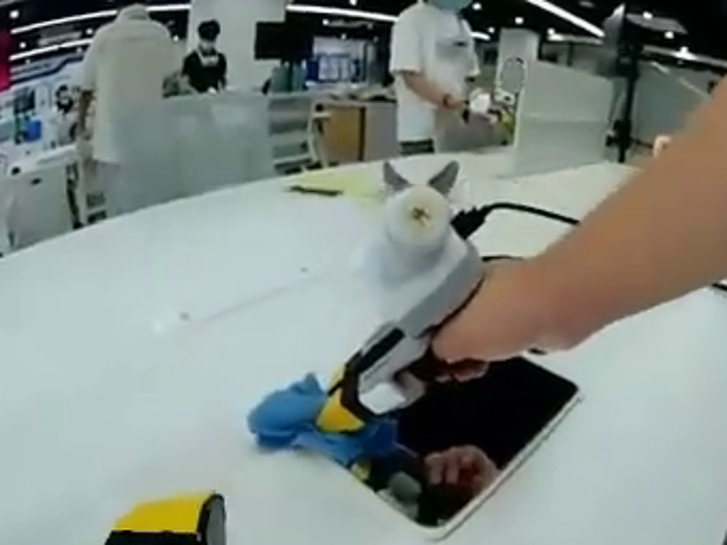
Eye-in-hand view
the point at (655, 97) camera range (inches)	180
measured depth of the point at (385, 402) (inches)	12
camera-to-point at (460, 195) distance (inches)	42
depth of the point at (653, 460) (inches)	12
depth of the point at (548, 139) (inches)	54
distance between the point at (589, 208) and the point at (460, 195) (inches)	13
